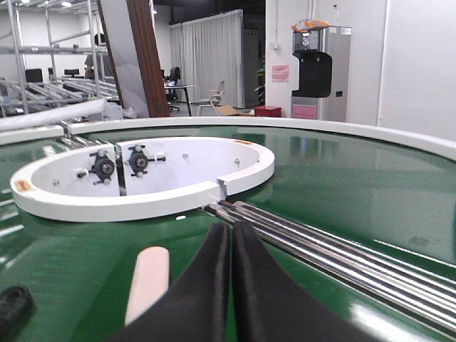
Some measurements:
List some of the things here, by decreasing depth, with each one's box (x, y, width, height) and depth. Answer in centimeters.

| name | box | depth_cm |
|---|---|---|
| black valve | [128, 145, 38, 32] | 113.2 |
| black valve | [89, 150, 26, 35] | 105.1 |
| white curved frame | [10, 143, 264, 79] | 65.4 |
| metal rod | [212, 202, 244, 131] | 42.3 |
| black plastic part | [0, 286, 33, 50] | 40.0 |
| beige oblong object | [125, 247, 45, 78] | 37.1 |

